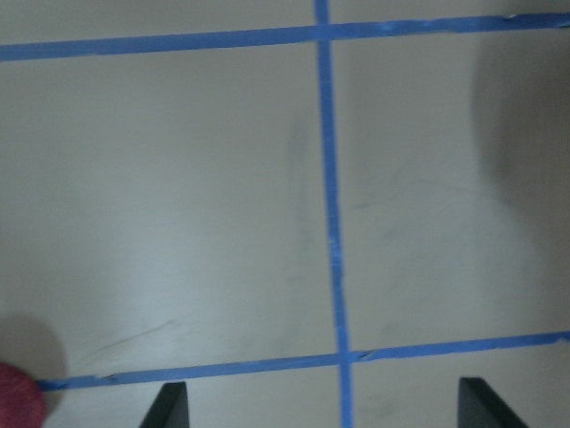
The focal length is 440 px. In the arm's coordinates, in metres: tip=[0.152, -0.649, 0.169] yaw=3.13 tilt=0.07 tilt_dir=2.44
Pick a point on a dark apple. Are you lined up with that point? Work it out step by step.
Dark apple: pixel (12, 405)
Spot straight below the gripper: (292, 272)
Gap right in the image ≈ -0.195 m
Gap up in the image ≈ -0.080 m
Image right, in the arm's axes = (cos(yaw), sin(yaw)) = (cos(3.13), sin(3.13)) = (-1.000, 0.012)
Image up, in the arm's axes = (-sin(yaw), cos(yaw)) = (-0.012, -1.000)
Move = gap right * image right + gap up * image up = -0.195 * (-1.000, 0.012) + (-0.080) * (-0.012, -1.000) = (0.196, 0.078) m
Target = tip + move = (0.152, -0.649) + (0.196, 0.078) = (0.348, -0.571) m
Length of the move = sqrt(0.196^2 + 0.078^2) = 0.211 m
Lined up (within 0.02 m)? 0.211 >= 0.02, so no
